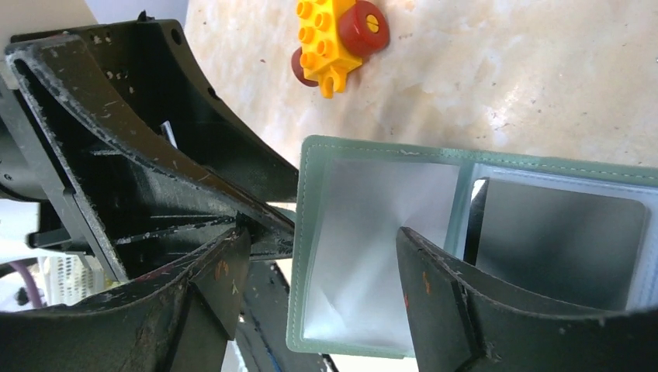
> Kindly provide the distance between point (220, 288) and point (264, 319).
1) 30.3 centimetres
2) 44.3 centimetres
3) 14.2 centimetres
4) 20.7 centimetres
4
> Seen from the camera, which is farther off, point (343, 235) or point (220, 288)?
1) point (343, 235)
2) point (220, 288)
1
> Which one is less deep in the scene, point (226, 228) or point (93, 77)?
1) point (226, 228)
2) point (93, 77)
2
> Compute the depth difference, point (264, 319) minus point (548, 207).
1) 32.1 centimetres
2) 17.4 centimetres
2
> Depth of point (448, 209) from the viewer?
1) 6.9 centimetres
2) 30.6 centimetres
3) 14.5 centimetres
4) 64.3 centimetres
3
> How far is point (448, 209) from point (226, 228)?
1) 9.7 centimetres
2) 17.2 centimetres
3) 5.4 centimetres
4) 3.0 centimetres
1
> How far off is point (343, 235) from point (93, 77)?
1) 10.9 centimetres
2) 17.0 centimetres
3) 7.0 centimetres
4) 4.5 centimetres
1
